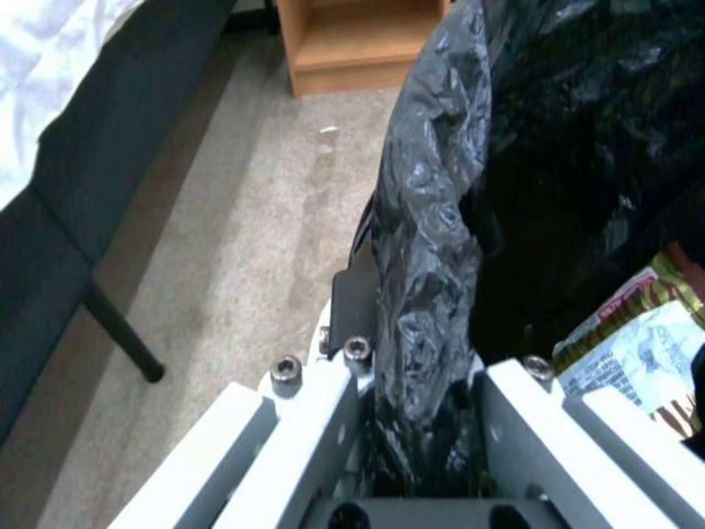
How far back from the lens is the spot at [584, 90]? No need to be exact. Reply in plain English.
From the viewpoint of this photo, the spot at [584, 90] is 171 millimeters away.
From this vantage point, how far off is the spot at [297, 217]? No need to be exact. Reply in plain English.
In camera coordinates, the spot at [297, 217] has a depth of 724 millimeters.
Which has more distance from the camera: the spot at [145, 336] or the spot at [277, 186]? Reply in plain English.
Of the spot at [277, 186] and the spot at [145, 336], the more remote from the camera is the spot at [277, 186].
